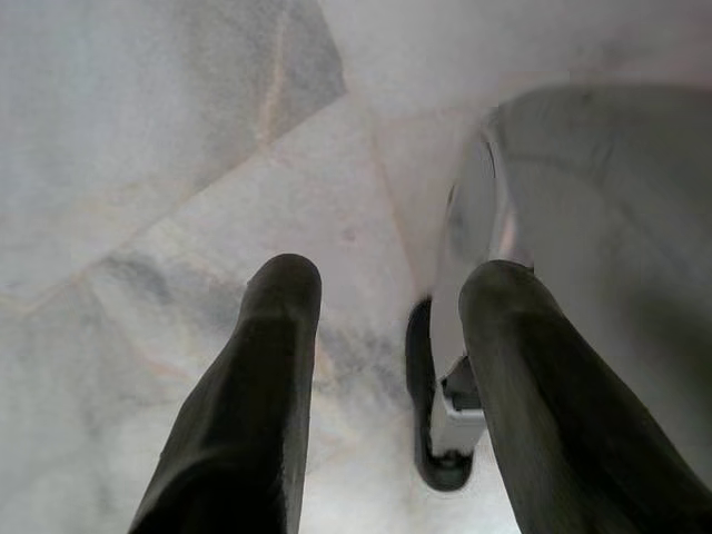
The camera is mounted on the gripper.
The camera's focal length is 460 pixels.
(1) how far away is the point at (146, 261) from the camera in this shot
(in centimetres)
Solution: 51.8 cm.
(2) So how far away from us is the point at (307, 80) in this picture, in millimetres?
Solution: 505 mm.
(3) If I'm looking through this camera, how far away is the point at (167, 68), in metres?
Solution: 0.512 m.
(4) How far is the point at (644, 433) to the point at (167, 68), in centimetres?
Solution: 57.4 cm.
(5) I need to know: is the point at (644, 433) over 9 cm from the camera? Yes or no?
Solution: No.
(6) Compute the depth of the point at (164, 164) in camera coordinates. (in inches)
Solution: 20.2 in.
